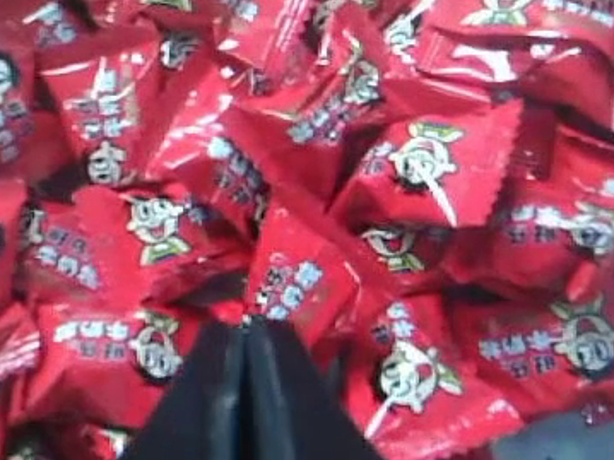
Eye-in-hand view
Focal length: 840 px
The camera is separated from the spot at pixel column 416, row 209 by 16 cm.
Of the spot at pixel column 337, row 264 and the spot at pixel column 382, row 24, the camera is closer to the spot at pixel column 337, row 264.
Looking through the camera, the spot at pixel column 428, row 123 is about 17 cm away.
